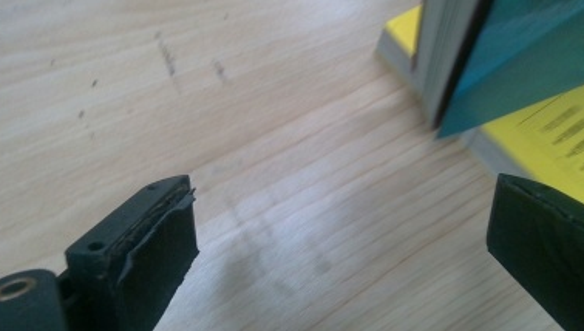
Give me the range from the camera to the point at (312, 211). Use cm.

~13.2 centimeters

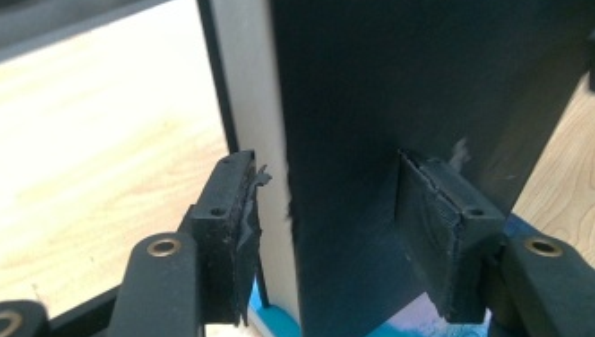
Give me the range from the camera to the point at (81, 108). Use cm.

~34.5 centimeters

